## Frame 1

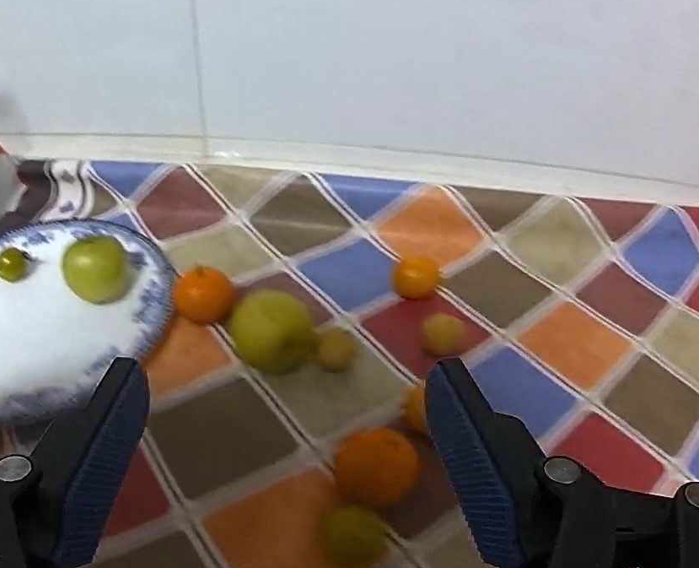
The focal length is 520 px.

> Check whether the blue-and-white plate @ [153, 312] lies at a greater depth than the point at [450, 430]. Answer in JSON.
{"answer": true}
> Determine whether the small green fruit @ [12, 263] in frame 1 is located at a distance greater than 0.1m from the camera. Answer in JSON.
{"answer": true}
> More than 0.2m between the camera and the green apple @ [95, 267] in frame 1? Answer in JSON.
{"answer": true}
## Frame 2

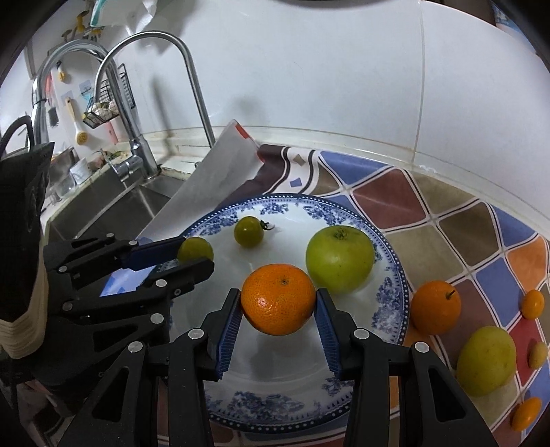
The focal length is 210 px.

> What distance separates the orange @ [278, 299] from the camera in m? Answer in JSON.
{"answer_m": 0.10}
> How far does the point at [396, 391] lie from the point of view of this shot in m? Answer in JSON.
{"answer_m": 0.10}
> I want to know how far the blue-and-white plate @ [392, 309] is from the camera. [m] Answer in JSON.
{"answer_m": 0.13}
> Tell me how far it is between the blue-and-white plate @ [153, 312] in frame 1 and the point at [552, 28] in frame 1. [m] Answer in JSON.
{"answer_m": 0.36}
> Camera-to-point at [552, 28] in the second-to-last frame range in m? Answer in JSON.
{"answer_m": 0.35}
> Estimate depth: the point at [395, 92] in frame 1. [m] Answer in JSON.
{"answer_m": 0.40}
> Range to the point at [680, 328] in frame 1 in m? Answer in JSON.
{"answer_m": 0.36}
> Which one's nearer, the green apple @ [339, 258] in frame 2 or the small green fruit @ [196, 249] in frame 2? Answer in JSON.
{"answer": "green apple"}
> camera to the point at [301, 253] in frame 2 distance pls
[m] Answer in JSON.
{"answer_m": 0.19}
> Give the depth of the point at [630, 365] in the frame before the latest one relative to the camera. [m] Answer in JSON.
{"answer_m": 0.33}
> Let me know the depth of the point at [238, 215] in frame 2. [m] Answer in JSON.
{"answer_m": 0.23}
